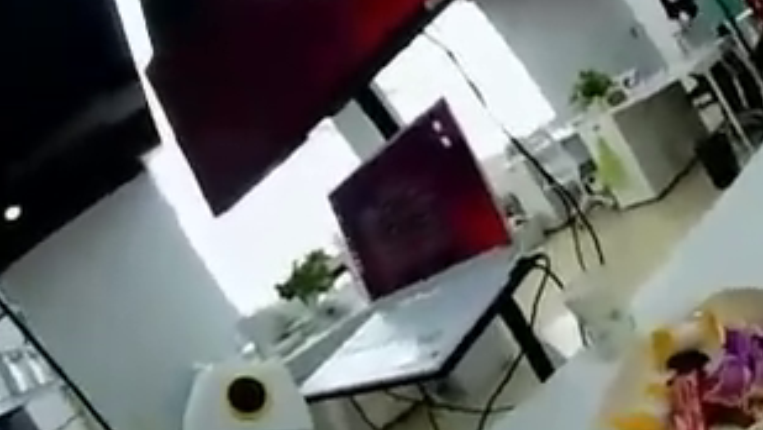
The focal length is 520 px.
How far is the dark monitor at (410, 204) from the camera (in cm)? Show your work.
Physical size ≈ 21.5 cm
Endpoints: (384, 146), (441, 270)
Size in the image = √((441 - 384)² + (270 - 146)²) = 136 px
Depth = focal length × physical size / size in the image = 520 × 21.5 / 136 = 82.2 cm
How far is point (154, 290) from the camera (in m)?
4.381
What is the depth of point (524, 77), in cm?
495.7
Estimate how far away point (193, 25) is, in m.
0.817
